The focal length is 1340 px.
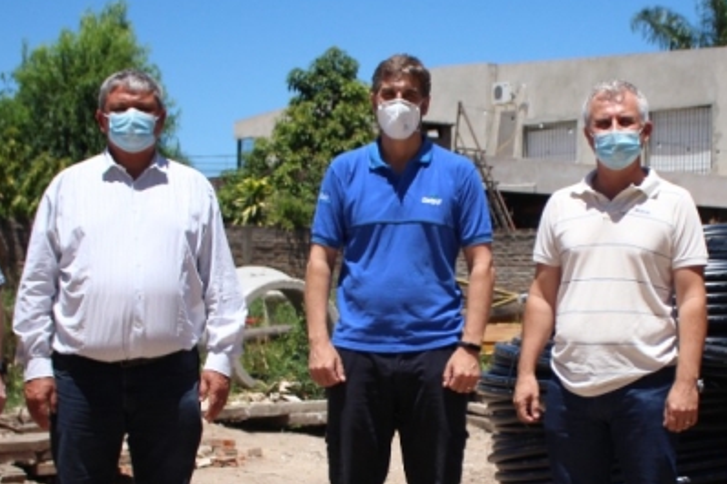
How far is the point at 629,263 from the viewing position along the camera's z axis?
4346mm

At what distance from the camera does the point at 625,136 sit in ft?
14.4

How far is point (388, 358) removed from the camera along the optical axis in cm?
451

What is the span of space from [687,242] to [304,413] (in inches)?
240

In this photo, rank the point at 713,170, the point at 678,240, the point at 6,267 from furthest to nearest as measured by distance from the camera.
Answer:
the point at 713,170 > the point at 6,267 > the point at 678,240

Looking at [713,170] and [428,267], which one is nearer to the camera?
[428,267]

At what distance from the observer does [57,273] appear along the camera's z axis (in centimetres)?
453

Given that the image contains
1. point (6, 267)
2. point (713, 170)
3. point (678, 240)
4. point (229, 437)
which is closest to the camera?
point (678, 240)

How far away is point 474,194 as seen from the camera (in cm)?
469

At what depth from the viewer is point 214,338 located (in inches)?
179

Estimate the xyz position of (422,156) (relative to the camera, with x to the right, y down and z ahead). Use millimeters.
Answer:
(210, -299, 4699)

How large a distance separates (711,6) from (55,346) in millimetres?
33116

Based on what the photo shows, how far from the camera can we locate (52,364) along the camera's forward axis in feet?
14.9

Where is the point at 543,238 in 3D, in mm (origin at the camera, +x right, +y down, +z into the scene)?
(622, -14, 4600)

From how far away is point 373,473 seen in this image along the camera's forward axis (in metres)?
4.62

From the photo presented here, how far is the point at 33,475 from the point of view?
810 cm

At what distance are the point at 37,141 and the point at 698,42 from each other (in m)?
17.6

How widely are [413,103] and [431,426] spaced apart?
43.8 inches

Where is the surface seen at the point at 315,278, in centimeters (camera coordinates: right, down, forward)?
(-16, 13, 468)

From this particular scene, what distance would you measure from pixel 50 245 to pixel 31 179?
18.1m

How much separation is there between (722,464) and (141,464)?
3344 millimetres

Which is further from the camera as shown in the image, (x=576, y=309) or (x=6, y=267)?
(x=6, y=267)

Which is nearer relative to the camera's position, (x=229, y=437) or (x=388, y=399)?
(x=388, y=399)
